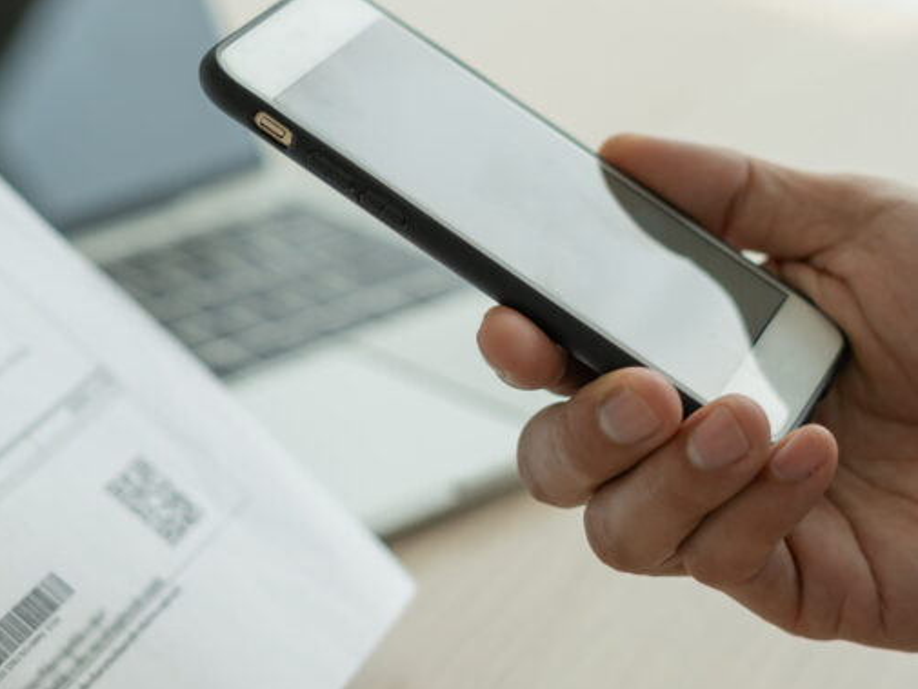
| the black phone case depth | 41 centimetres |
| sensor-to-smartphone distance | 43 centimetres |
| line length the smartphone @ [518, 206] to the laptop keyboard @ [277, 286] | 12 centimetres |
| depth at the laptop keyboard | 54 centimetres |
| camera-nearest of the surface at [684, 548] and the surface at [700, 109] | the surface at [684, 548] |
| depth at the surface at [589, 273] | 42 centimetres |
